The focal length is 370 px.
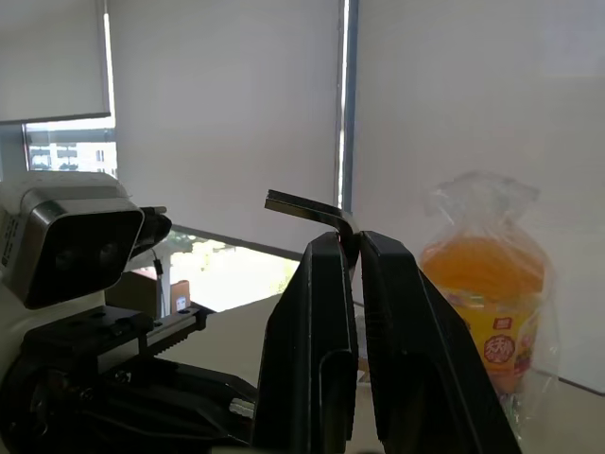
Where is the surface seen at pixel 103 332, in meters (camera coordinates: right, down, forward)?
(-0.069, 0.037, 0.130)

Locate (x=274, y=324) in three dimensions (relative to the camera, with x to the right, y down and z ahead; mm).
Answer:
(-5, 18, 68)

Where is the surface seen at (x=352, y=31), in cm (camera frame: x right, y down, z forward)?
(10.7, -39.7, 75.3)

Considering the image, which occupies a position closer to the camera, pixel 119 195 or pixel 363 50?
pixel 119 195

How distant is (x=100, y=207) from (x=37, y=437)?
7.7cm

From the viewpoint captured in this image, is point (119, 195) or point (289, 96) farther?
point (289, 96)

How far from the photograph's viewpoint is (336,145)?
2.683ft

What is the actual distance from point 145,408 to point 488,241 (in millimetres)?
415

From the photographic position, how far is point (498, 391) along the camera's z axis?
1.393 feet

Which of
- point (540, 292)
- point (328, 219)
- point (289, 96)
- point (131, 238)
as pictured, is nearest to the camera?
point (328, 219)

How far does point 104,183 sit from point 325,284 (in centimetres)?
10.4

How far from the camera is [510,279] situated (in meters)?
0.413

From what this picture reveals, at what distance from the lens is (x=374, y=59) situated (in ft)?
2.388

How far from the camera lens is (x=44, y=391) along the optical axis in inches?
4.69

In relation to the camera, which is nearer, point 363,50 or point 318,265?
point 318,265

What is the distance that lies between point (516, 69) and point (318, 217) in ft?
2.012

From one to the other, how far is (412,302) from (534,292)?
1.421 ft

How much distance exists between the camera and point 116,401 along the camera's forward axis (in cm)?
11.7

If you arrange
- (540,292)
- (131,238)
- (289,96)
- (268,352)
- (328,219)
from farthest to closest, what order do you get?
1. (289,96)
2. (540,292)
3. (131,238)
4. (328,219)
5. (268,352)

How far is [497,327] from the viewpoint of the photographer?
41.7cm

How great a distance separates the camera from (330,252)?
8.1 centimetres

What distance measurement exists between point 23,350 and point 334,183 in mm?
738

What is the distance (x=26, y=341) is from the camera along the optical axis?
12.4cm
